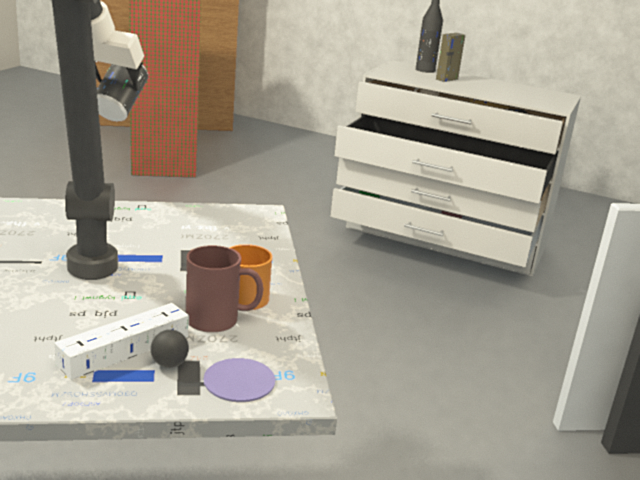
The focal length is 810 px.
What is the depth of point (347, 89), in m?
3.969
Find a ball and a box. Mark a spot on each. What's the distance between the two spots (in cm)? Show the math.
Ball: at (169, 348), depth ≈ 108.7 cm
Box: at (116, 341), depth ≈ 109.9 cm
Difference in the image plane ≈ 7.5 cm
Depth difference = 109.9 - 108.7 = 1.2 cm
Straight-line distance = √(difference in the image plane² + depth difference²) = √(7.5² + 1.2²) = 7.6 cm
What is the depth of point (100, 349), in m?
1.085
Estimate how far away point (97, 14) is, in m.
1.392
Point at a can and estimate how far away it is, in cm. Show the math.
Position in the image: (118, 92)
Opposite edges: (102, 79), (136, 98)
Size in the image = √((136 - 102)² + (98 - 79)²) = 39 px
Actual size ≈ 7.2 cm
Depth = focal length · actual size / size in the image = 810 · 7.2 / 39 = 149.5 cm
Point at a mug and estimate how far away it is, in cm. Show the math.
Position in the image: (216, 288)
Opposite edges: (223, 330), (225, 247)
Size in the image = √((225 - 223)² + (330 - 247)²) = 83 px
Actual size ≈ 12.6 cm
Depth = focal length · actual size / size in the image = 810 · 12.6 / 83 = 123.0 cm
